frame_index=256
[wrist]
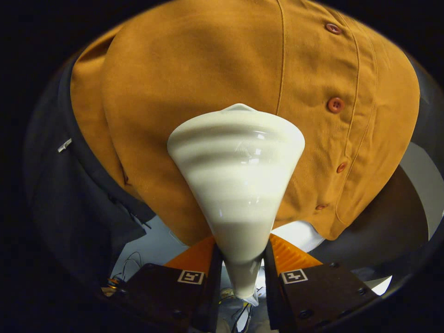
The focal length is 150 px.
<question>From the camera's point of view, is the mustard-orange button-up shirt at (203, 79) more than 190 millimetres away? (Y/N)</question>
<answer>N</answer>
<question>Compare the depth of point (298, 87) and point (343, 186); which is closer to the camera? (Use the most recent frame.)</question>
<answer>point (298, 87)</answer>
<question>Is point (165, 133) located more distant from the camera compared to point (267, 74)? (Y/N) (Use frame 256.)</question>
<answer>Y</answer>
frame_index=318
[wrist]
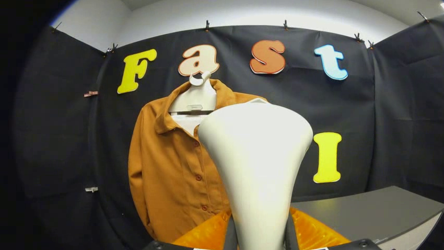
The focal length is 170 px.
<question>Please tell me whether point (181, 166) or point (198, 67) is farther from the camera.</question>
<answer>point (198, 67)</answer>
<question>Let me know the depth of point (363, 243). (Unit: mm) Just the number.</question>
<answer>41</answer>
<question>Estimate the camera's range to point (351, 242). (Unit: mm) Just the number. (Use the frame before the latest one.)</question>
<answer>177</answer>
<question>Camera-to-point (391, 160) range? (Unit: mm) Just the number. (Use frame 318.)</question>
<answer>615</answer>
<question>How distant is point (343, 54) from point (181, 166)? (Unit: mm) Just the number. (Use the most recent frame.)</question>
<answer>1158</answer>
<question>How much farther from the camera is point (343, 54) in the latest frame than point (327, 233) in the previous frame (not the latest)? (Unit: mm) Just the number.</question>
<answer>613</answer>
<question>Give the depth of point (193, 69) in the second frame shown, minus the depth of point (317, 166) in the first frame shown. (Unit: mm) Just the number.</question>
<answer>767</answer>
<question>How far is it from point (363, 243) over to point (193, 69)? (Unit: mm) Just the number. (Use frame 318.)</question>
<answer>973</answer>
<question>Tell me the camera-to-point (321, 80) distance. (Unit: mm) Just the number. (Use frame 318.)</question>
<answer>822</answer>
